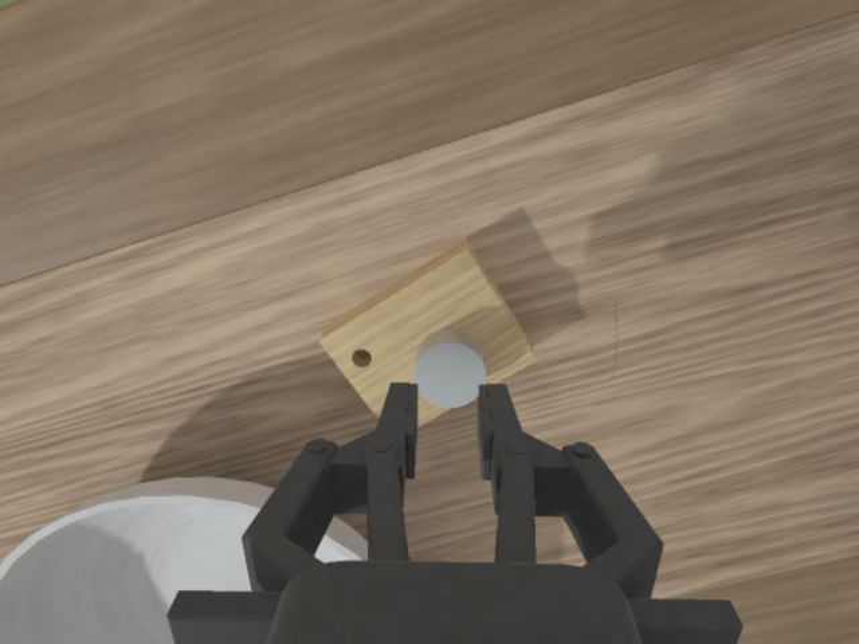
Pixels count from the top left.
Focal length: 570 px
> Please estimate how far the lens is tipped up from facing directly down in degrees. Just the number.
20
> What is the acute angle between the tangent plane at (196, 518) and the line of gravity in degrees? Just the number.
83
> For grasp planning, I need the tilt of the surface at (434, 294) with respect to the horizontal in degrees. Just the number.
0
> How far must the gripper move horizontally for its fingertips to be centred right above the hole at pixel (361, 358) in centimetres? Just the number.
3
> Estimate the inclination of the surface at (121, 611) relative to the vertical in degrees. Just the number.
59
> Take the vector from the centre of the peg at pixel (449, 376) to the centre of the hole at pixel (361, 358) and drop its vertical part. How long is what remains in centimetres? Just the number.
3
